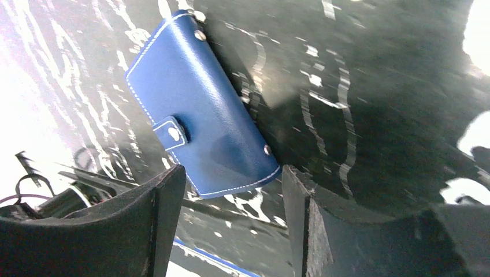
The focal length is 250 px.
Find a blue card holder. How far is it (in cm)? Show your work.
Position in the image: (204, 129)
Edge pixels: (152, 35), (241, 191)
Span in pixels = √((241 − 152)² + (191 − 35)²) = 180 px
Actual span ≈ 10.5 cm
Depth = focal length × actual span / span in pixels = 250 × 10.5 / 180 = 14.6 cm
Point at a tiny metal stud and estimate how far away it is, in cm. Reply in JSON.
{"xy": [199, 34], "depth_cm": 13.3}
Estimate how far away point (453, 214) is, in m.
0.03
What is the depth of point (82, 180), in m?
0.39
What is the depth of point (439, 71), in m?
0.09
